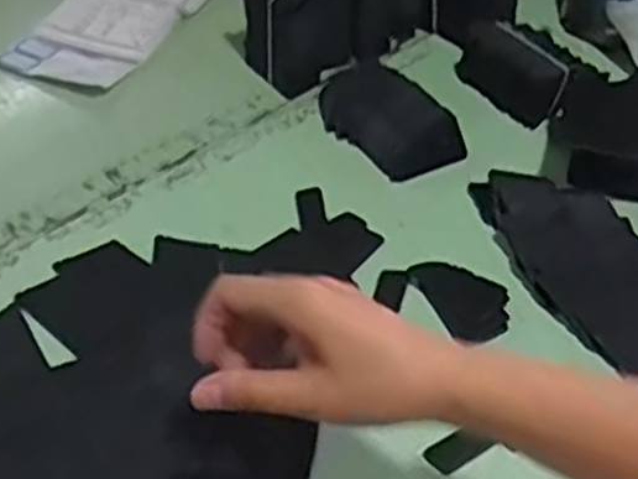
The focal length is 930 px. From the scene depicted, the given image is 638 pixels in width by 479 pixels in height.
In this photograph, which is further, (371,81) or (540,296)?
(371,81)

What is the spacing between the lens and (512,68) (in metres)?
0.76

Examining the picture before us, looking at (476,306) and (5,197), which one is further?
(5,197)

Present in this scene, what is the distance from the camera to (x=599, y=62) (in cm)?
81.4

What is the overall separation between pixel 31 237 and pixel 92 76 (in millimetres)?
178

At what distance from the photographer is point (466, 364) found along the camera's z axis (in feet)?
1.40

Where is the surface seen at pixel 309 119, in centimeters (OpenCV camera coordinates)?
(-0.8, -10.1, 77.8)

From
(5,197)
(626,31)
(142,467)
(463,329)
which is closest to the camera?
(142,467)

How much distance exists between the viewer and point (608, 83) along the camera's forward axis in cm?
77.4

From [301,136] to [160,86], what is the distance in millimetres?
136

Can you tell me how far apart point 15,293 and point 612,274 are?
0.42 metres

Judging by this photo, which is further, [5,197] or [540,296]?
[5,197]

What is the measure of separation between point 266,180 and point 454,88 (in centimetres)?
20.0

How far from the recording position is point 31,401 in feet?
1.93

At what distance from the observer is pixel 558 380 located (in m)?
0.41

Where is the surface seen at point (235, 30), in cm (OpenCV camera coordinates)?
(-7.7, -19.3, 85.7)

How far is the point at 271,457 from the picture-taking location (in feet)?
1.81

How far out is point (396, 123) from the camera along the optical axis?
2.400 ft

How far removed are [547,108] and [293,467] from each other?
0.37 meters

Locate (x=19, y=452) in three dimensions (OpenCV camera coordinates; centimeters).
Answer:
(-17.8, 12.6, 56.1)

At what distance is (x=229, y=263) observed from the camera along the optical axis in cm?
67.4

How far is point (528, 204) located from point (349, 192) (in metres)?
0.14

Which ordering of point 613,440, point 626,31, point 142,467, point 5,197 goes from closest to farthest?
point 613,440
point 142,467
point 5,197
point 626,31
